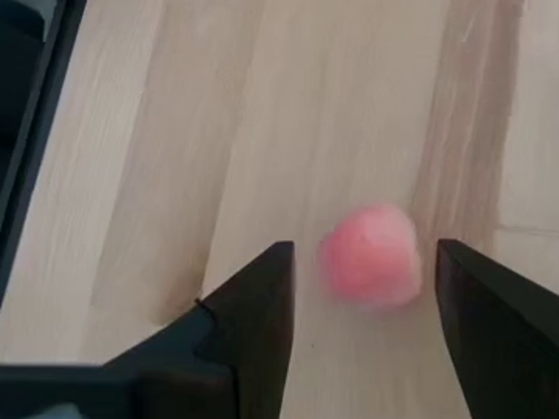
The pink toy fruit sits thirty-four millimetres from the gripper's fingertips.
